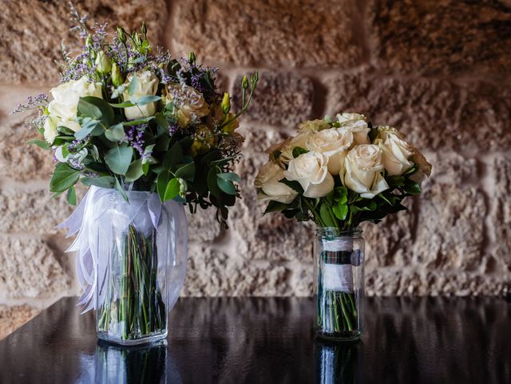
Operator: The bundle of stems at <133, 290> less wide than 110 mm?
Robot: yes
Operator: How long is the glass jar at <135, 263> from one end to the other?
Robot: 223 mm
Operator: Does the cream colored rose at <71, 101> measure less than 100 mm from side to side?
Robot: yes
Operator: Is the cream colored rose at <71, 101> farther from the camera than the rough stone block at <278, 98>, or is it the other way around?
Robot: the rough stone block
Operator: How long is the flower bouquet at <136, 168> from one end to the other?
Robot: 459 mm
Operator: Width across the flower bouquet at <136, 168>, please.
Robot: 257 mm
